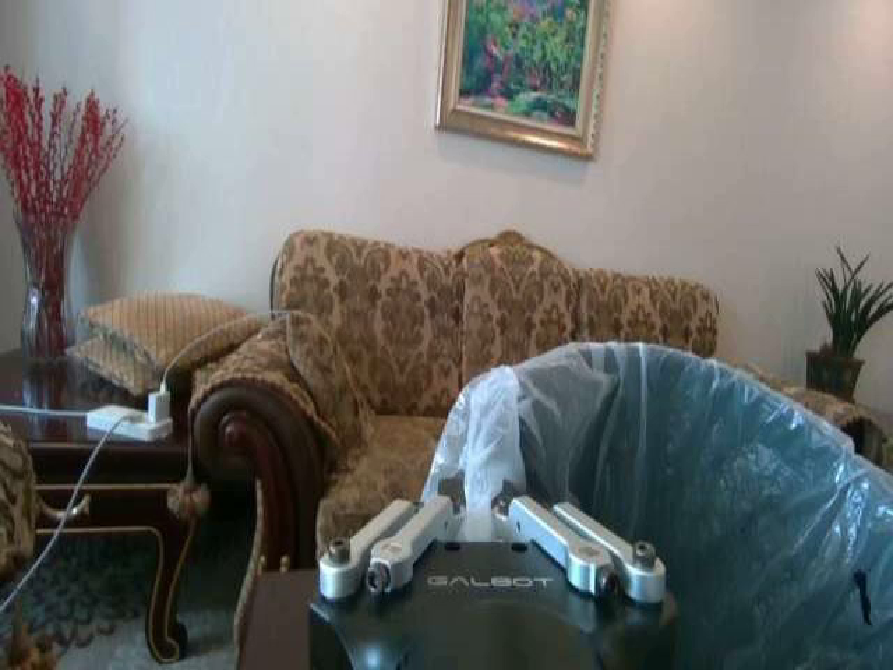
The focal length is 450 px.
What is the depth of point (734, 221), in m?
2.445
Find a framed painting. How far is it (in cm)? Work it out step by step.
Position in the image: (522, 62)
Edge pixels: (441, 66), (601, 79)
Apparent size = √((601 − 441)² + (79 − 66)²) = 161 px
Real size ≈ 77.6 cm
Depth = focal length × real size / apparent size = 450 × 77.6 / 161 = 216.9 cm
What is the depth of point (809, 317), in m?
2.635
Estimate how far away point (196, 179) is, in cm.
182.4
